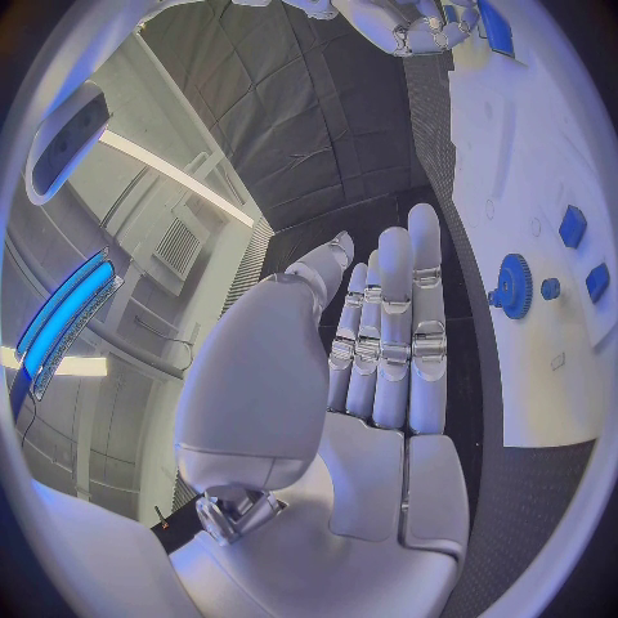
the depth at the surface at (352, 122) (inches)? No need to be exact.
28 inches
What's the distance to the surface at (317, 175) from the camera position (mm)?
974 millimetres
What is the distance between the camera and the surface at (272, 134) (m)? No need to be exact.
0.83 metres
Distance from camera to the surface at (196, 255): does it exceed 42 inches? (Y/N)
Y
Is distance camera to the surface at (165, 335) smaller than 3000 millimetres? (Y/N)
Y
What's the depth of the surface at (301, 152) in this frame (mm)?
885 millimetres
